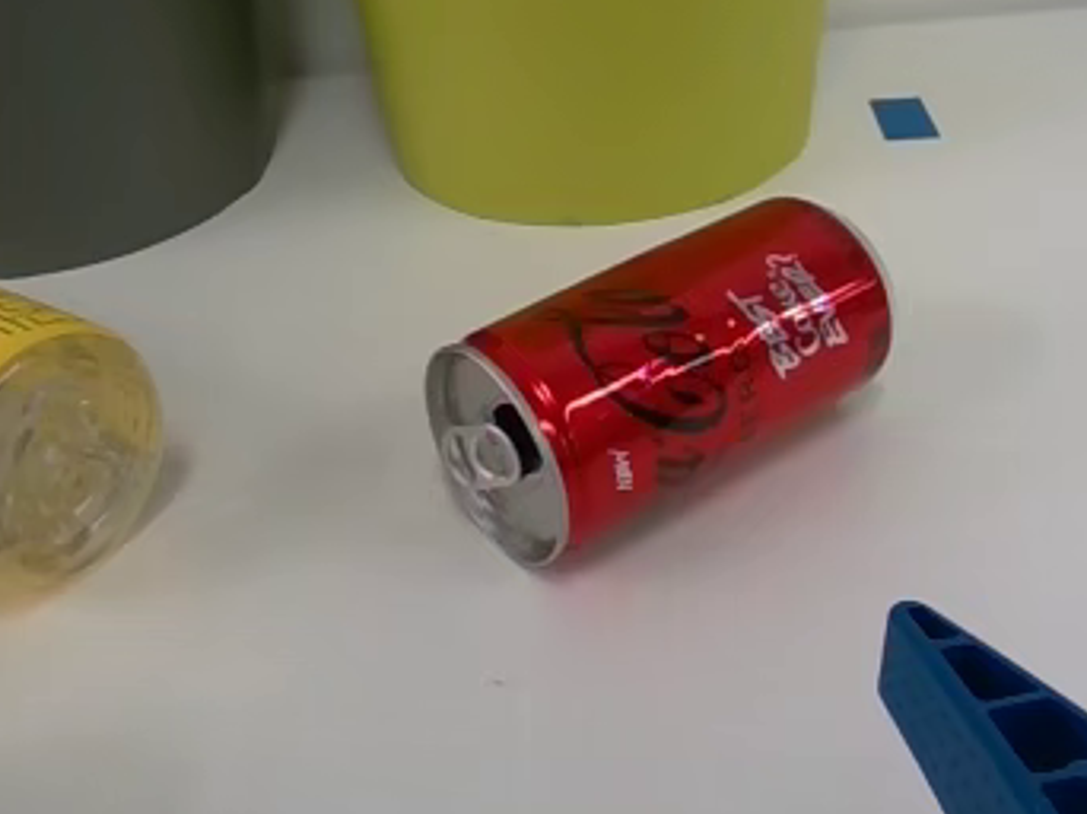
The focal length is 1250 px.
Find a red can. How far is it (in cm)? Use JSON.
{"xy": [570, 421], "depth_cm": 25.5}
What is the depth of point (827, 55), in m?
0.524
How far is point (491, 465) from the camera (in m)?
0.276
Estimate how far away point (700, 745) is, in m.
0.236
